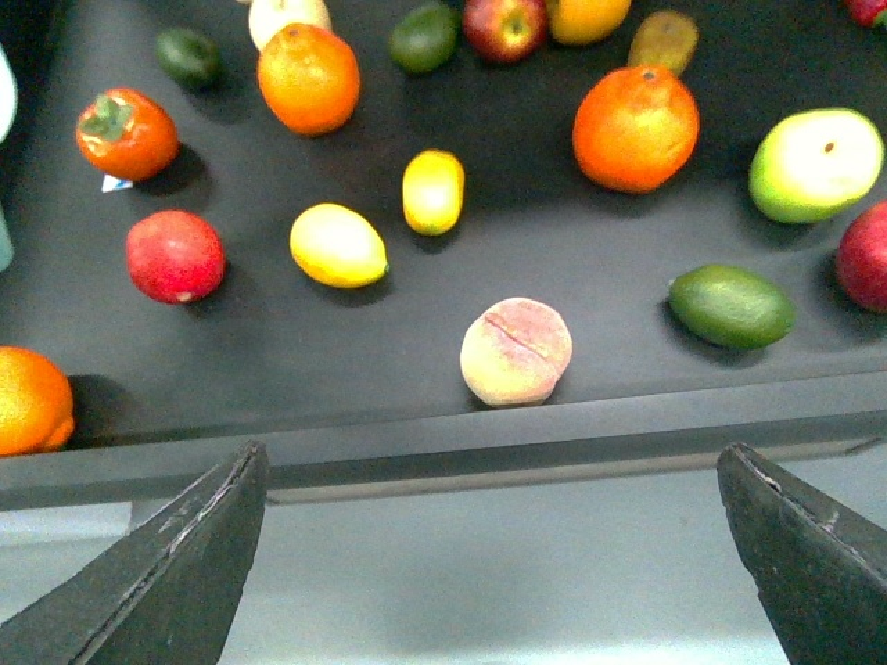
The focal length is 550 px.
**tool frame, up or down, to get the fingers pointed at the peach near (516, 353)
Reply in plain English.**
To aim directly at the peach near (516, 353), the end effector must shift, in its own frame, down.

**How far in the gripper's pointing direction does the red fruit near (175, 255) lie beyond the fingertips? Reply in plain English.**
Along the tool axis, the red fruit near (175, 255) sits beyond the tool tip by 14.1 inches.

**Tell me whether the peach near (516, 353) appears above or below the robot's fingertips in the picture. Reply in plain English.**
The peach near (516, 353) appears above the robot's fingertips in the picture.

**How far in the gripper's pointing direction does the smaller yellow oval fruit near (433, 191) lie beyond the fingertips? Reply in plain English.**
Along the tool axis, the smaller yellow oval fruit near (433, 191) sits beyond the tool tip by 15.7 inches.

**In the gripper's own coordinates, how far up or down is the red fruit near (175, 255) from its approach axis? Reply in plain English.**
The TCP, moving up or down in gripper coordinates to center on the red fruit near (175, 255), needs to go 3.9 inches down.

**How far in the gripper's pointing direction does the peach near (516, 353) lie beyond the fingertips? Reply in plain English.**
Along the tool axis, the peach near (516, 353) sits beyond the tool tip by 10.1 inches.

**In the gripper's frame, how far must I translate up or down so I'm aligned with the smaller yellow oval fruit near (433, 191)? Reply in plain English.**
The up/down offset of the smaller yellow oval fruit near (433, 191) from the tool axis, in the end effector's frame, is 2.3 inches down.

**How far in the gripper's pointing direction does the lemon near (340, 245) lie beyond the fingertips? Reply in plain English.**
Along the tool axis, the lemon near (340, 245) sits beyond the tool tip by 14.0 inches.

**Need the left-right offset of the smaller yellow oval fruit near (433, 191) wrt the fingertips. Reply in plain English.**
Laterally, the smaller yellow oval fruit near (433, 191) lies away from the gripper tips by 0.7 inches left.

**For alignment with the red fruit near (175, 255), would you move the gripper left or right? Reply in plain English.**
With respect to the fingers, the red fruit near (175, 255) is located on the left.

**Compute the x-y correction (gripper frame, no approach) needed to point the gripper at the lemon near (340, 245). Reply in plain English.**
To center the lemon near (340, 245) on the tool axis, the gripper moves 3.7 inches left and 3.6 inches down.

